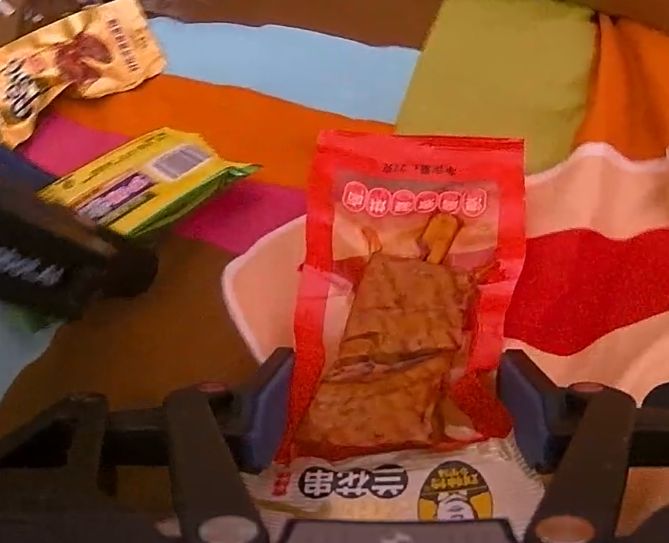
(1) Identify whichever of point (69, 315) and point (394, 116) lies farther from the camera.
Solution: Point (394, 116).
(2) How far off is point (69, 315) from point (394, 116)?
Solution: Approximately 0.164 meters.
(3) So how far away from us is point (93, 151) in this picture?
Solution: Approximately 0.236 meters.
